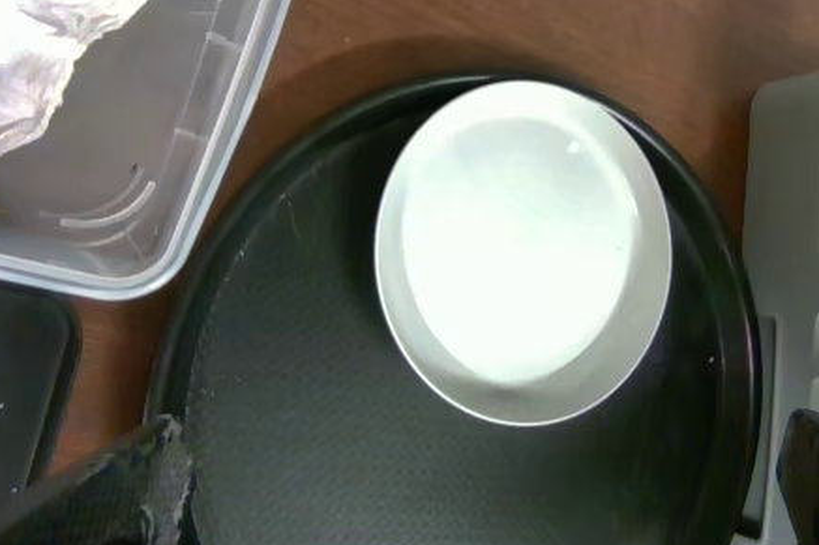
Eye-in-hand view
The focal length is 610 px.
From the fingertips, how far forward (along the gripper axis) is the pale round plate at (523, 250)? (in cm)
roughly 24.1 centimeters
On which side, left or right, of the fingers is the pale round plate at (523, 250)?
right
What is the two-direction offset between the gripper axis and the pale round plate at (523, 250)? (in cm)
right 1.9 centimeters, down 9.2 centimeters
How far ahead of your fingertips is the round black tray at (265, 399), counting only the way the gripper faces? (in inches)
roughly 5.9 inches
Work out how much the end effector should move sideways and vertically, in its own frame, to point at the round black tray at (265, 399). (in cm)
left 10.6 centimeters, down 12.4 centimeters
